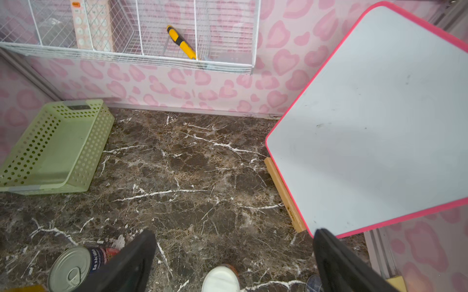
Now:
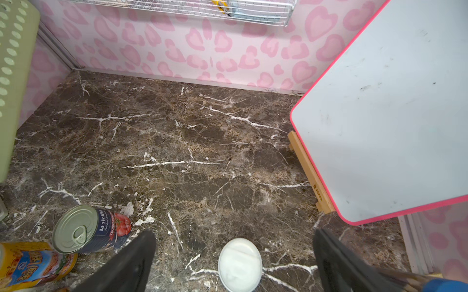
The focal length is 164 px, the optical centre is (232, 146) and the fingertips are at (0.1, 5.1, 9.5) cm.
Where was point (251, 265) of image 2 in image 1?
[231, 290]
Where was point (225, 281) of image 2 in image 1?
out of view
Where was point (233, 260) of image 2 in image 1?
[214, 288]
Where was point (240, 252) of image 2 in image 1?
[220, 280]
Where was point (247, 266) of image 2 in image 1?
[227, 291]
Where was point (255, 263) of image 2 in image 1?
[233, 289]
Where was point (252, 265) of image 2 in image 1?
[232, 289]
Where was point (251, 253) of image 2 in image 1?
[230, 280]
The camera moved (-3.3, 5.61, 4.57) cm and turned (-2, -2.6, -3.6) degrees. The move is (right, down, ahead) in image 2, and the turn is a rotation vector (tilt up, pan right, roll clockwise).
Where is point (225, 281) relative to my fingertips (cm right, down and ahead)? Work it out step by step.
Same point in image 1: out of view, so can't triangulate
Depth by eye ≈ 23.6 cm
Right of the camera ≈ -0.9 cm
Down from the camera ≈ 18.2 cm
Offset = (right, down, depth) − fingertips = (-0.9, 18.2, 23.6) − (0.1, 5.1, 9.5) = (-1.0, 13.1, 14.1) cm
Between the fingers? no
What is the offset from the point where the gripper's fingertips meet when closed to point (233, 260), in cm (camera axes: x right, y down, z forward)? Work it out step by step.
Same point in image 1: (214, 288)
Lens distortion: small
Corrected for the turn = (214, 288) rotated by (2, 2.6, 3.6) degrees = (214, 276)
Shift in x = 214 − 233 = -19 px
Pixels from centre = 214 − 232 = -18 px
Depth = (focal length × move right − pixels from centre × move ahead) ÷ shift = (164 × (-3.3) − (-18) × 4.57) ÷ (-19) = (-541.2 − (-82.26)) ÷ (-19) = -458.94 ÷ (-19) = 24.2 cm
Right of the camera ≈ 0.2 cm
Down from the camera ≈ 15.8 cm
Offset = (right, down, depth) − fingertips = (0.2, 15.8, 24.2) − (0.1, 5.1, 9.5) = (0.1, 10.7, 14.7) cm
Between the fingers? no
